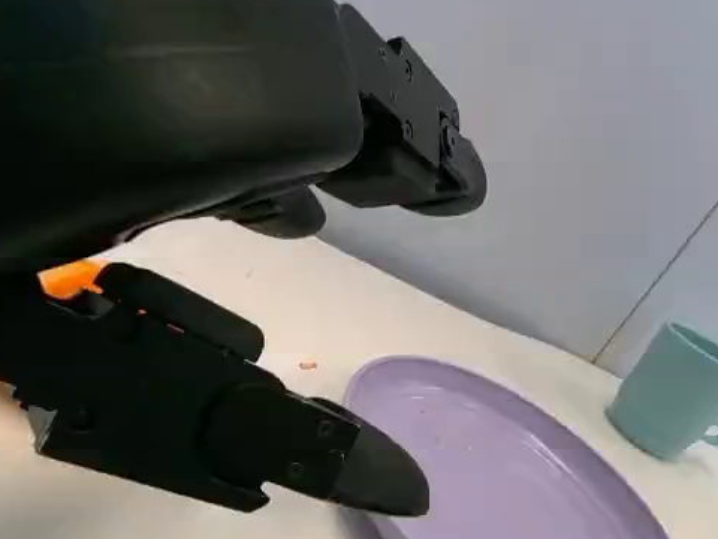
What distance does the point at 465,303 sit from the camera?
1.952 feet

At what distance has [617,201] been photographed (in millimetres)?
543

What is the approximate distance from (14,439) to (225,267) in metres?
0.221

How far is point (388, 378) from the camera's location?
1.123 ft

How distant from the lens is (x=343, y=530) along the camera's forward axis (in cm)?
24.8

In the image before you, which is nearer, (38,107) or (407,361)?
(38,107)

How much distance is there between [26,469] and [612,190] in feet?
1.657

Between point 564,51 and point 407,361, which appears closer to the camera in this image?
point 407,361

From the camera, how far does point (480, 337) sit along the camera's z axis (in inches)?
20.88

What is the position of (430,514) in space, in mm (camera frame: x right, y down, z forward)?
(34, 119, 277)

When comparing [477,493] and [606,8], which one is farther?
[606,8]

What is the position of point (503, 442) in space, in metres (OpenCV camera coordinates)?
(0.091, 0.110, 0.365)

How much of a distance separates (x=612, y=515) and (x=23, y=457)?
311 mm

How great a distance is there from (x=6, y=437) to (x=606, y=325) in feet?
1.764

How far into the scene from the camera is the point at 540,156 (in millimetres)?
534

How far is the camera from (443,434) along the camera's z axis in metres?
0.340

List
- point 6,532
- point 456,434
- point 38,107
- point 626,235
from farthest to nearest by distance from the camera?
point 626,235
point 456,434
point 6,532
point 38,107

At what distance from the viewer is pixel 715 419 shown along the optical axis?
1.495 ft

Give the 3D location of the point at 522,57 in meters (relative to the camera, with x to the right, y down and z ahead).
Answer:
(0.138, -0.179, 0.505)

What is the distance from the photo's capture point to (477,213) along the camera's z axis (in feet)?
1.836

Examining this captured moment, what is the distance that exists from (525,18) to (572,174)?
0.140 m

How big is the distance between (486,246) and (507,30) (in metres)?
0.191

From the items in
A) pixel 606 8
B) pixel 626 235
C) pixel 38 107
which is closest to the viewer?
pixel 38 107
